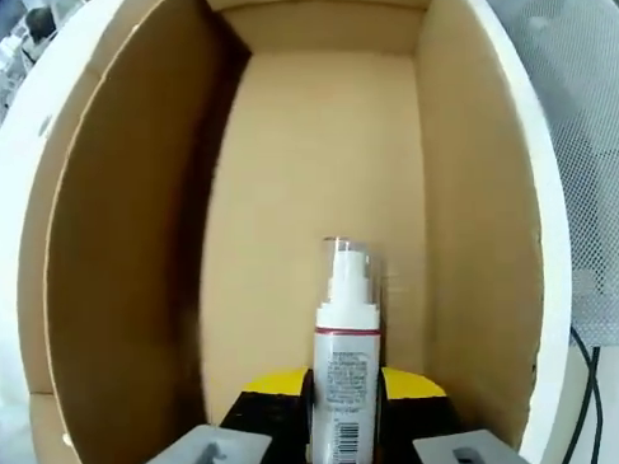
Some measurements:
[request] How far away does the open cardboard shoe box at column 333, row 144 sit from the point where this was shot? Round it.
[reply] 0.15 meters.
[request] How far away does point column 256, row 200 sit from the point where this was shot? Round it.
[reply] 0.15 meters.
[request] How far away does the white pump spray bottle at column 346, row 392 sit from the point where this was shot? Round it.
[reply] 0.09 meters.
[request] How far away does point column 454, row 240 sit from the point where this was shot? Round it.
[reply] 0.10 meters.
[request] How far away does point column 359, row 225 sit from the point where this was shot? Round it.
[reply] 0.14 meters.
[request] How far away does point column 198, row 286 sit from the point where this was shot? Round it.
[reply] 0.14 meters.
